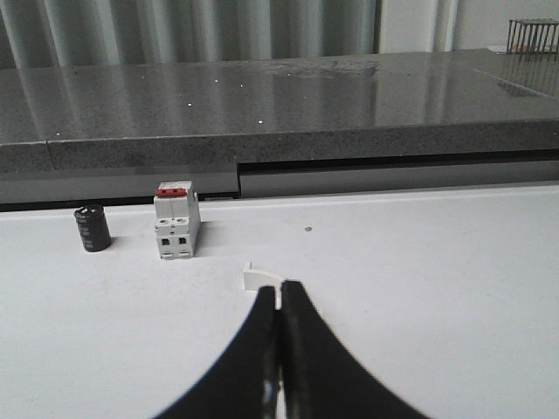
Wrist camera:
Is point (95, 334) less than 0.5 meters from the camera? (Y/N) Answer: Y
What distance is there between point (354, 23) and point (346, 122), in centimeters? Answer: About 62.1 centimeters, straight-line.
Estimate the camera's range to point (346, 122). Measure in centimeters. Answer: Looks like 56.3 centimeters.
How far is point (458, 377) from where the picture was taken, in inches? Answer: Looks like 12.5 inches.
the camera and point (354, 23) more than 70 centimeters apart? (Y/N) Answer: Y
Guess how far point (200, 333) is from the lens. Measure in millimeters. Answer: 366 millimeters, roughly.
